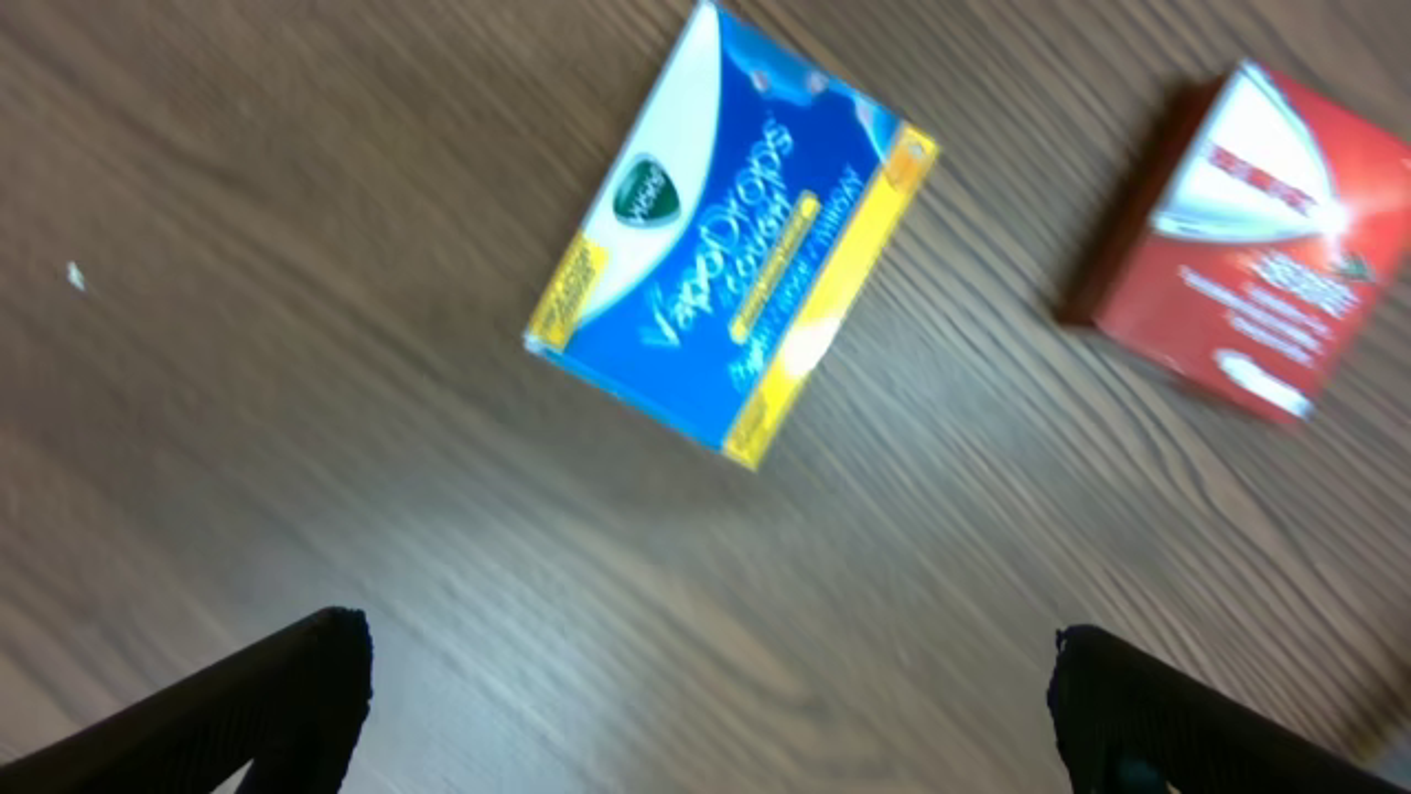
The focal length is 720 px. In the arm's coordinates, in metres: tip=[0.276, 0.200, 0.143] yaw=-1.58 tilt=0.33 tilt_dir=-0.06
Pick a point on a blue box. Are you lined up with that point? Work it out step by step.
Blue box: pixel (766, 175)
Going straight down, the gripper lands at: (697, 440)
Offset right in the image: about 0.019 m
Offset up in the image: about 0.084 m
Image right, in the arm's axes = (cos(yaw), sin(yaw)) = (cos(-1.58), sin(-1.58)) = (-0.009, -1.000)
Image up, in the arm's axes = (-sin(yaw), cos(yaw)) = (1.000, -0.009)
Move = offset right * image right + offset up * image up = 0.019 * (-0.009, -1.000) + 0.084 * (1.000, -0.009) = (0.084, -0.020) m
Target = tip + move = (0.276, 0.200) + (0.084, -0.020) = (0.360, 0.180) m
Distance to move = sqrt(0.084^2 + (-0.020)^2) = 0.086 m
Lined up (within 0.02 m)? 0.086 >= 0.02, so no
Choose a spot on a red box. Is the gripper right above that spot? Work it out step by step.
Red box: pixel (1246, 267)
Going straight down, the gripper lands at: (697, 440)
Offset right in the image: about 0.164 m
Offset up in the image: about 0.060 m
Image right, in the arm's axes = (cos(yaw), sin(yaw)) = (cos(-1.58), sin(-1.58)) = (-0.009, -1.000)
Image up, in the arm's axes = (-sin(yaw), cos(yaw)) = (1.000, -0.009)
Move = offset right * image right + offset up * image up = 0.164 * (-0.009, -1.000) + 0.060 * (1.000, -0.009) = (0.059, -0.165) m
Target = tip + move = (0.276, 0.200) + (0.059, -0.165) = (0.335, 0.035) m
Distance to move = sqrt(0.059^2 + (-0.165)^2) = 0.175 m
Lined up (within 0.02 m)? 0.175 >= 0.02, so no
